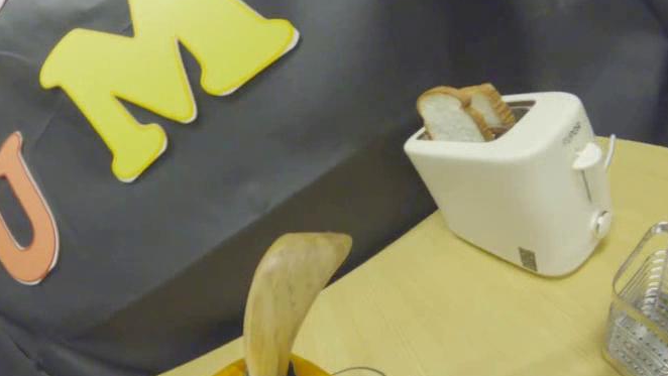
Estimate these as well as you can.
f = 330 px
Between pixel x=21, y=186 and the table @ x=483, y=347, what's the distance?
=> 31.6 inches
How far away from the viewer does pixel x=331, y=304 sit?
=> 18.7 inches
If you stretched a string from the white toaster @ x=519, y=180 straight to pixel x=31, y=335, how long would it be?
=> 42.7 inches
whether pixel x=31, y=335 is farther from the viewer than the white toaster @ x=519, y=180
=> yes
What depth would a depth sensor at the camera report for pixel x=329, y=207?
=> 19.5 inches
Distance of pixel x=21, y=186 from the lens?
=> 17.4 inches
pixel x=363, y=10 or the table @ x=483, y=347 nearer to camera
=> the table @ x=483, y=347
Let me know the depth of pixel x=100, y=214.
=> 18.2 inches
